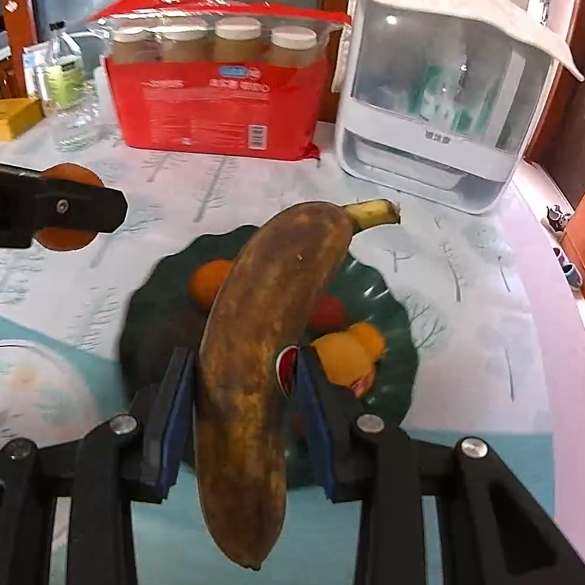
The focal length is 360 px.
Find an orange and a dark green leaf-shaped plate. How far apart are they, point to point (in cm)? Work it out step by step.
Orange: pixel (206, 281), depth ≈ 29.3 cm
Dark green leaf-shaped plate: pixel (151, 305), depth ≈ 29.6 cm
Gap across the image ≈ 5.3 cm
Depth gap = 29.6 - 29.3 = 0.3 cm
Straight-line distance = √(gap across the image² + depth gap²) = √(5.3² + 0.3²) = 5.3 cm
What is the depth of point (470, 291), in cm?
33.7
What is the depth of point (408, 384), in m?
0.244
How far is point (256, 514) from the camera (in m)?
0.094
